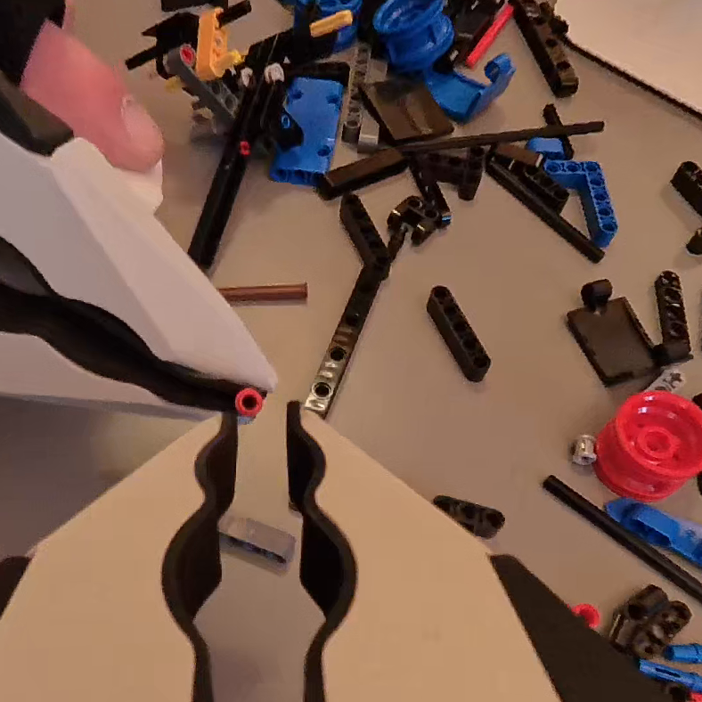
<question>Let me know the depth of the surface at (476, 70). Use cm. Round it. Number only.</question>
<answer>37</answer>
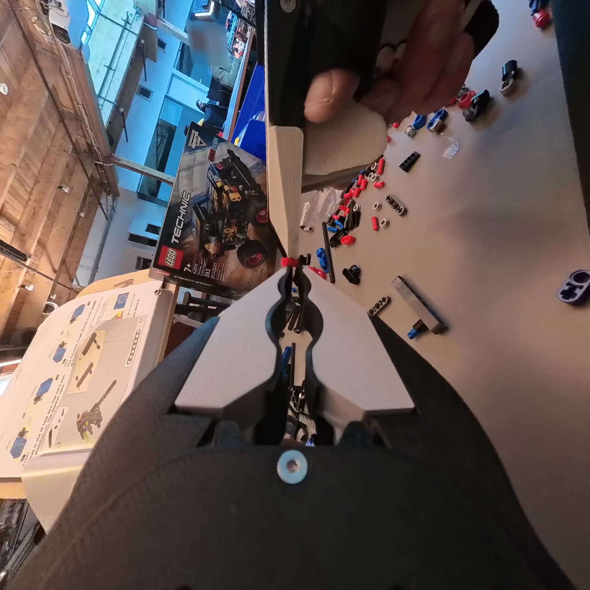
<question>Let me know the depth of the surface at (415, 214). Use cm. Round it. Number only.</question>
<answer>20</answer>
